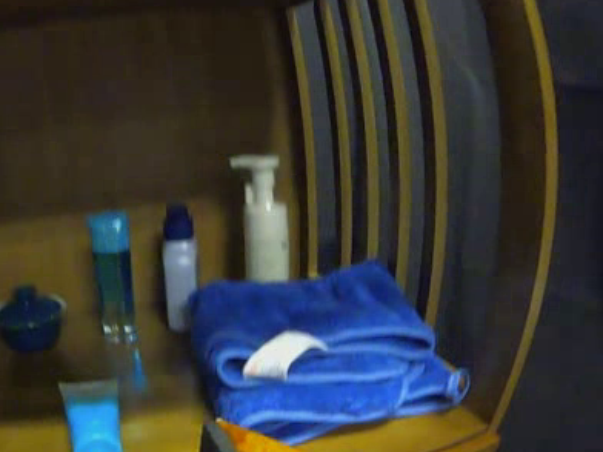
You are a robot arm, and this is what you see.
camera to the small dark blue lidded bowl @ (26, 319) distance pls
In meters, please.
0.389
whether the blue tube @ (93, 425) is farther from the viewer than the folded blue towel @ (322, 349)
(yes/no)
no
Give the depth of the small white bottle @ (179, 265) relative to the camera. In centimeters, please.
45.7
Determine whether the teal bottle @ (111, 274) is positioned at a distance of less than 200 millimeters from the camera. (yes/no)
no
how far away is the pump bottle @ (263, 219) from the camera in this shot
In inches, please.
19.2
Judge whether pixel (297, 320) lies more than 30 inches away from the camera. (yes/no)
no
